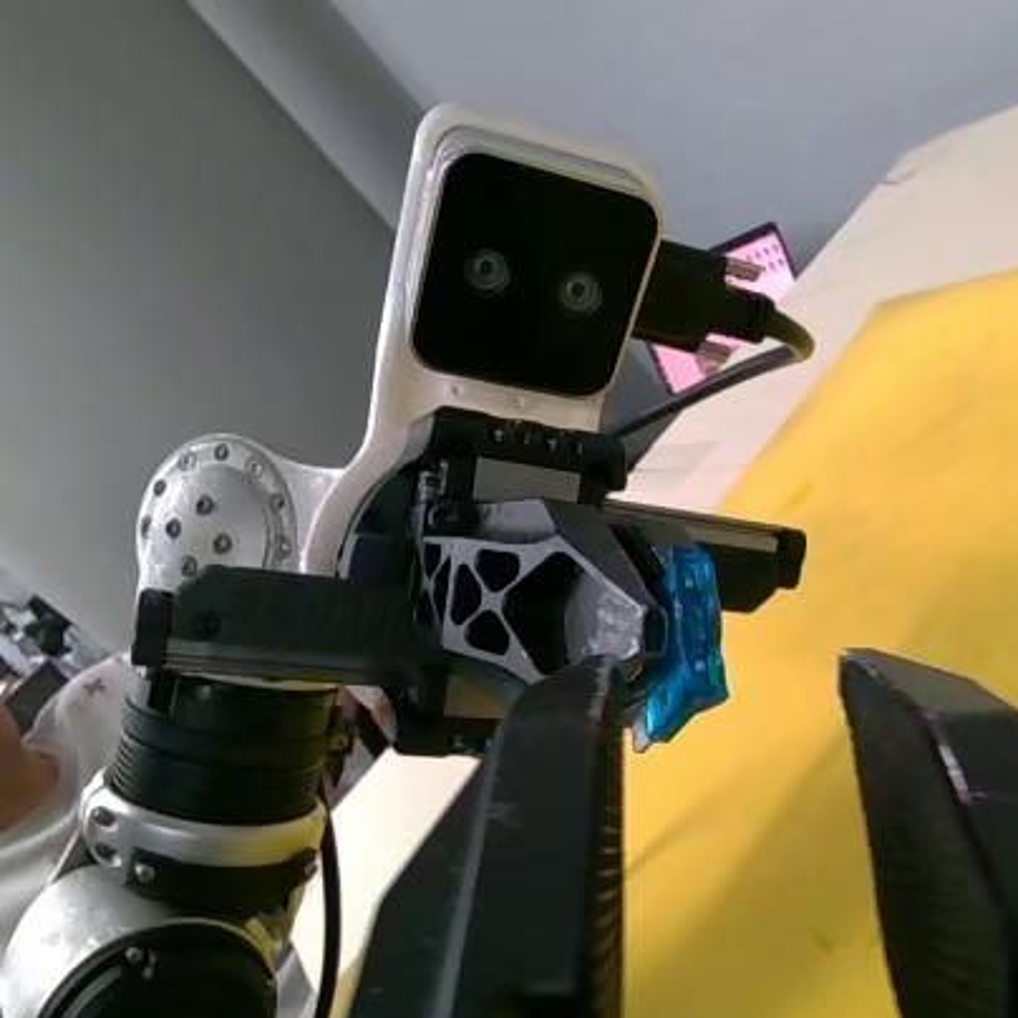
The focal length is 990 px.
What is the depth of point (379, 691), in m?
0.168
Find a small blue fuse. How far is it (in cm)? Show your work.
Location: (684, 648)
Edges: (676, 733), (710, 552)
Size in pixels = √((710 - 676)² + (733 - 552)²) = 184 px
Real size ≈ 2.0 cm
Distance from the camera = focal length × real size / size in pixels = 990 × 2.0 / 184 = 10.8 cm
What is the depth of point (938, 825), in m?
0.071
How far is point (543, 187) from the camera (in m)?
0.176
